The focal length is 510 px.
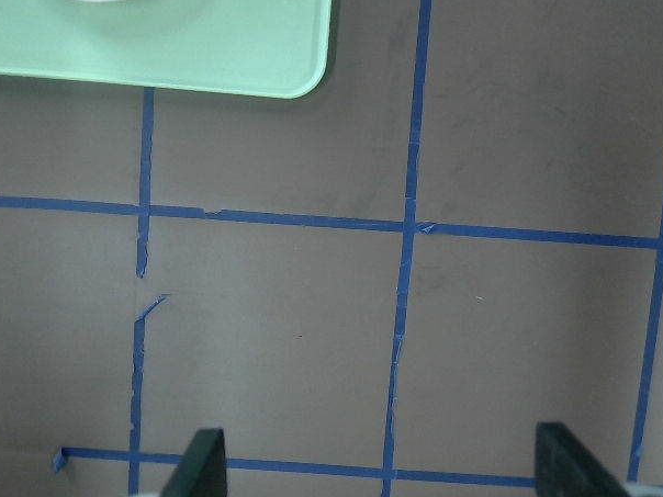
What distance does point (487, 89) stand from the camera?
0.459m

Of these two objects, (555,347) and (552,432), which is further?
(555,347)

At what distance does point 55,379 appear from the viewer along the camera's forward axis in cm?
48.7

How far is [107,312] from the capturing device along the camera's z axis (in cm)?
48.0

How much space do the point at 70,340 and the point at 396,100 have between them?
378mm

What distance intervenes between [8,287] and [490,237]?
1.484 ft

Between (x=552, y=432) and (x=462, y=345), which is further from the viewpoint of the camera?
(x=462, y=345)

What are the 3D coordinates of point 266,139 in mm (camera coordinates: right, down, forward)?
(-59, -99, 465)

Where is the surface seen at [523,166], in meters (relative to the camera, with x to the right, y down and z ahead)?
(0.175, -0.075, 0.464)

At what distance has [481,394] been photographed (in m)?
0.484

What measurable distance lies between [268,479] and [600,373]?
33.6cm

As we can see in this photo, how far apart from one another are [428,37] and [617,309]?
12.09 inches

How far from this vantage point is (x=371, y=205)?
0.469 m

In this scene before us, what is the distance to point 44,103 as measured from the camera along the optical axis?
464mm

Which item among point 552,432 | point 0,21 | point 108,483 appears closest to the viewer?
point 552,432

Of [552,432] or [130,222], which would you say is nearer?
[552,432]

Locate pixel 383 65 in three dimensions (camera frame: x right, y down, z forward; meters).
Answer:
(0.047, -0.164, 0.458)

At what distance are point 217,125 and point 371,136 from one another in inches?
5.50

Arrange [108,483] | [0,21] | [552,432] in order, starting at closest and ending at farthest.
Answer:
1. [552,432]
2. [0,21]
3. [108,483]

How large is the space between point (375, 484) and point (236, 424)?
0.485 ft

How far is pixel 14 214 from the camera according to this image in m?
0.473

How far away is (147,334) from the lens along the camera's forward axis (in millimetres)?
482

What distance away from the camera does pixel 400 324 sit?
0.479 meters
